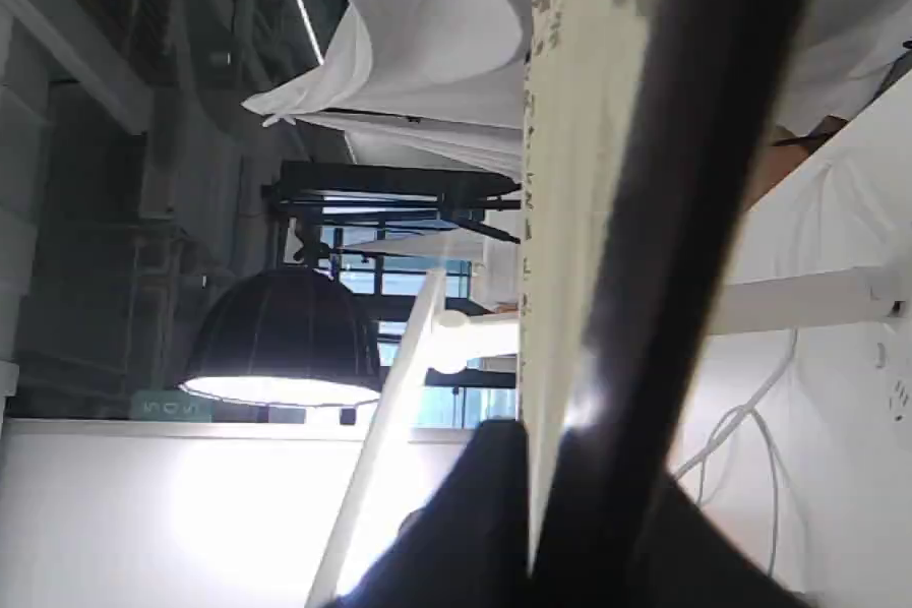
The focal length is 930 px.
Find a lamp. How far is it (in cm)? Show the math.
Location: (284, 351)
Endpoints: (197, 337), (375, 337)
Span in the image = 375 - 197 = 178 px
Real span ≈ 66.0 cm
Depth = focal length × real span / span in the image = 930 × 66.0 / 178 = 344.8 cm
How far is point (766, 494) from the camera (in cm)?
89.3
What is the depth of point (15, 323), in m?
3.770
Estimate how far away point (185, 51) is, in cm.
518.1
